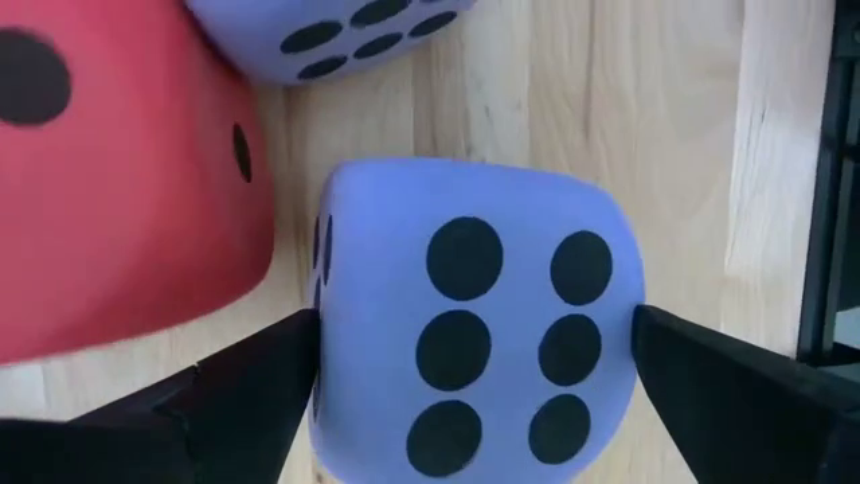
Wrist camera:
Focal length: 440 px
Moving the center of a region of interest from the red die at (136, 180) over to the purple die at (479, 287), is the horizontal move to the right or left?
right
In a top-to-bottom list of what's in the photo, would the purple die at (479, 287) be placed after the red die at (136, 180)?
yes
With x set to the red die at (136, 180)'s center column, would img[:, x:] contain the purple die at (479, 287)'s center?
yes
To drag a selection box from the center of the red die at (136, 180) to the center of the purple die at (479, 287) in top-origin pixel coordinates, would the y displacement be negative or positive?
positive
